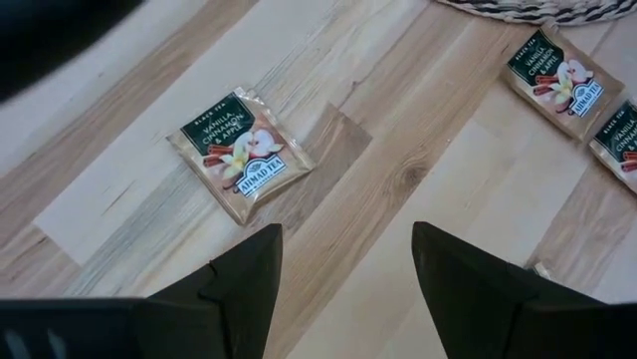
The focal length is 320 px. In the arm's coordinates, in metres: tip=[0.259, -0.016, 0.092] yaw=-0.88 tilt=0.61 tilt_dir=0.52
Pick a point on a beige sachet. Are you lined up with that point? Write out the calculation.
Beige sachet: at (246, 159)
Spot straight below the gripper: (318, 251)
Offset right in the image ≈ -0.047 m
Offset up in the image ≈ 0.059 m
Image right, in the arm's axes = (cos(yaw), sin(yaw)) = (cos(-0.88), sin(-0.88)) = (0.637, -0.771)
Image up, in the arm's axes = (-sin(yaw), cos(yaw)) = (0.771, 0.637)
Move = offset right × image right + offset up × image up = -0.047 × (0.637, -0.771) + 0.059 × (0.771, 0.637) = (0.016, 0.074) m
Target = tip + move = (0.259, -0.016) + (0.016, 0.074) = (0.275, 0.058) m
Length of the move = √(0.016² + 0.074²) = 0.076 m
Lined up (within 0.02 m)? 0.076 ≥ 0.02, so no
